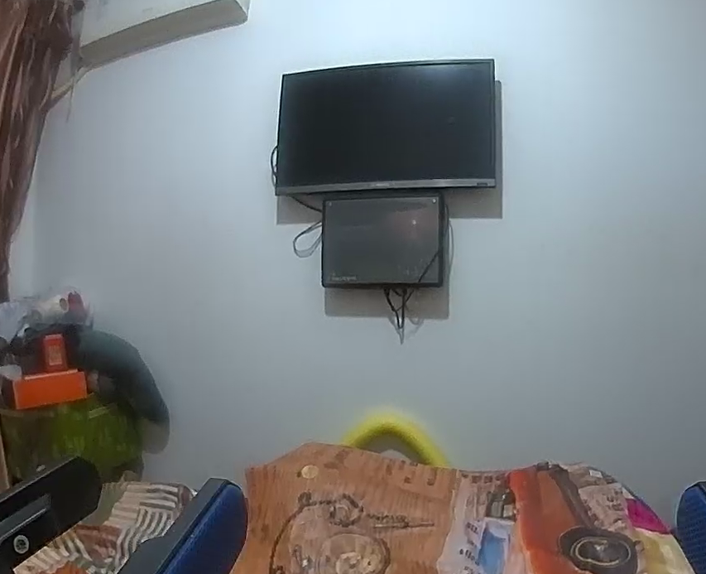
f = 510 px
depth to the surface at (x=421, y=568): 675 mm
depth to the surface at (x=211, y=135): 1842 mm
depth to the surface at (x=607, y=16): 1469 mm
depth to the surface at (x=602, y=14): 1473 mm
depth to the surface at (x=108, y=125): 1980 mm
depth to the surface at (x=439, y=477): 1011 mm
